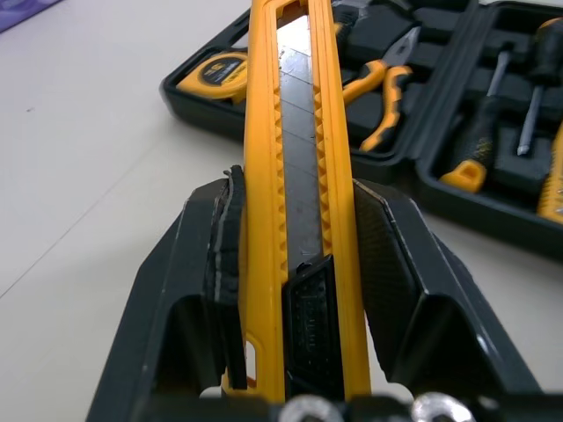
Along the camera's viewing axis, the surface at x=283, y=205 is 0.088 m out.
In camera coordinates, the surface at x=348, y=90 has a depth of 0.242 m.
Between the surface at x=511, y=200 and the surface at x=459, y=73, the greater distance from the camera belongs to the surface at x=459, y=73.
